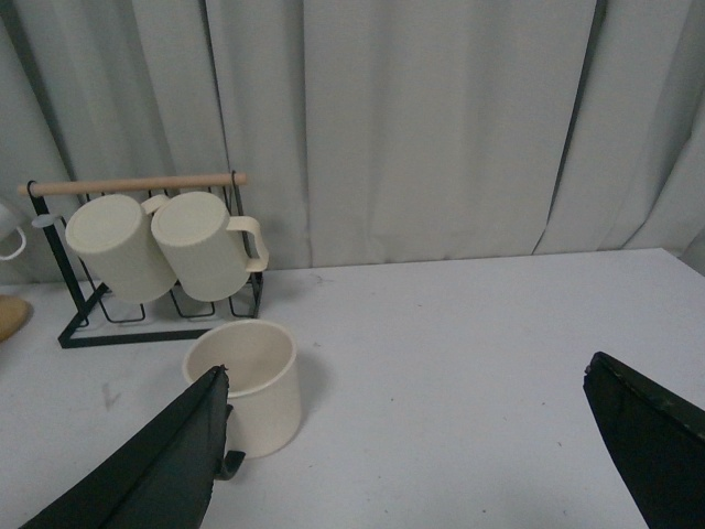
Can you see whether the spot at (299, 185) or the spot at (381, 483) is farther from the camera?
The spot at (299, 185) lies farther out.
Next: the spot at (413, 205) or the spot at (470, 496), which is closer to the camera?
That's the spot at (470, 496).
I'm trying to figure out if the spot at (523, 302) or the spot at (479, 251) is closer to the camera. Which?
I'd say the spot at (523, 302).
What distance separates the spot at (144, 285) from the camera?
Roughly 46.6cm from the viewpoint.
